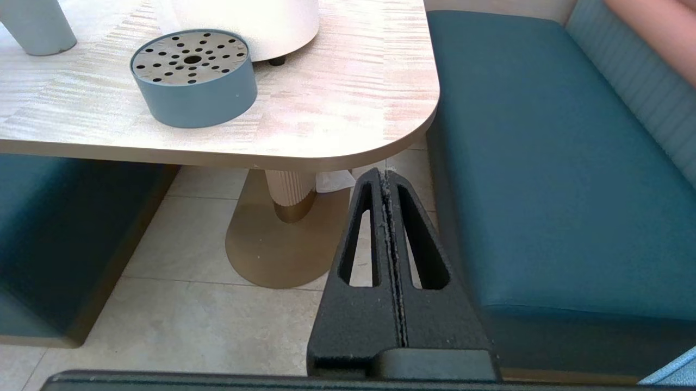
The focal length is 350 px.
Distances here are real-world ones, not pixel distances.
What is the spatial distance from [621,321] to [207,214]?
112.9 centimetres

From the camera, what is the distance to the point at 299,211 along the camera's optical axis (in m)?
1.163

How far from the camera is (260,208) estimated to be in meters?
1.228

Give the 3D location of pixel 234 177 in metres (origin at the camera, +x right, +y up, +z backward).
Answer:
(-0.431, 0.066, -1.305)

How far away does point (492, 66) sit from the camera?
1043 mm

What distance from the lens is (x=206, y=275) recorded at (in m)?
1.047

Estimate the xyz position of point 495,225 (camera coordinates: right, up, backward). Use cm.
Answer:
(27.3, -5.7, -65.8)

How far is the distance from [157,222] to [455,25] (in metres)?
1.223

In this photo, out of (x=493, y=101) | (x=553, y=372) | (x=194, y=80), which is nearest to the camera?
(x=194, y=80)

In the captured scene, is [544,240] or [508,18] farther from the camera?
[508,18]

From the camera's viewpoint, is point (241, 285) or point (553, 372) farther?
point (241, 285)

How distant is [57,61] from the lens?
44.9 centimetres

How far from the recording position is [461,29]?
47.57 inches

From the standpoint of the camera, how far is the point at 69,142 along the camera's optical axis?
34.7cm

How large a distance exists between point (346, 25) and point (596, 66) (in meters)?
0.991

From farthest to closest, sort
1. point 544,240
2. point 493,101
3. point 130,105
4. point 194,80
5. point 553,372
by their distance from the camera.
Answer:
1. point 493,101
2. point 553,372
3. point 544,240
4. point 130,105
5. point 194,80

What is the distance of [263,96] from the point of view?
1.330 feet

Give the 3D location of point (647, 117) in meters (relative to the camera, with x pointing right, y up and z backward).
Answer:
(0.793, 0.207, -0.929)

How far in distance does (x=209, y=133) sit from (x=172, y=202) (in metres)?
0.993

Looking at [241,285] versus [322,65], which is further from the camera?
[241,285]

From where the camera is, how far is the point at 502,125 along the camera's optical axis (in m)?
0.856

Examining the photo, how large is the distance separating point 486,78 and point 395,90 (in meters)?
0.699

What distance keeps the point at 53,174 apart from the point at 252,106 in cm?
64.5
